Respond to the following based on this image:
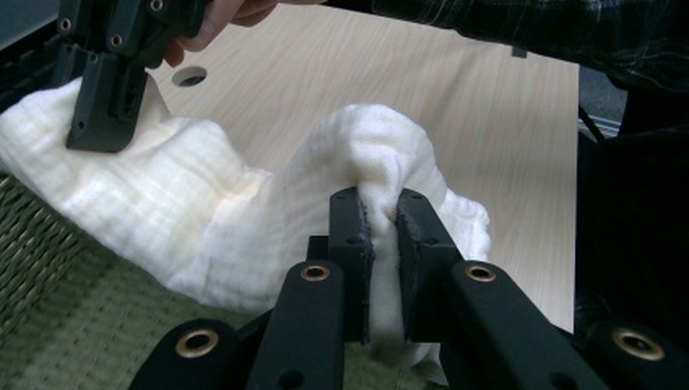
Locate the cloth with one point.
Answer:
[246, 220]

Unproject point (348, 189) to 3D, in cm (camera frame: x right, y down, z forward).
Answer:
(0.1, -0.2, 10.9)

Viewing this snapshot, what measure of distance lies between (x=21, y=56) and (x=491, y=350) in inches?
85.77

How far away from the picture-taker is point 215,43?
54.9 centimetres

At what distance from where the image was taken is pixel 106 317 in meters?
0.303

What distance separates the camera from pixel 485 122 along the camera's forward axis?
0.440 metres

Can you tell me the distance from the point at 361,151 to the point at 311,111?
1.191 ft

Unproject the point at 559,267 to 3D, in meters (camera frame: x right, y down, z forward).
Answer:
(0.203, 0.068, 0.330)

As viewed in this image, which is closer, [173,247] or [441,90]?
[173,247]

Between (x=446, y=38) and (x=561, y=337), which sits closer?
(x=561, y=337)

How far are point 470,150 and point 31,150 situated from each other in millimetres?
389

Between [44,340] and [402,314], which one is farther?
[44,340]

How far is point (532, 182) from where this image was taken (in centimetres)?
38.7

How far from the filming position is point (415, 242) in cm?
7.8

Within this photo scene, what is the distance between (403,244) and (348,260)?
0.018 metres

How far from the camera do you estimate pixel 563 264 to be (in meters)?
0.332

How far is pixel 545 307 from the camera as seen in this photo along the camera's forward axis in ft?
1.012

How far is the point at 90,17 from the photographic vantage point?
140 millimetres
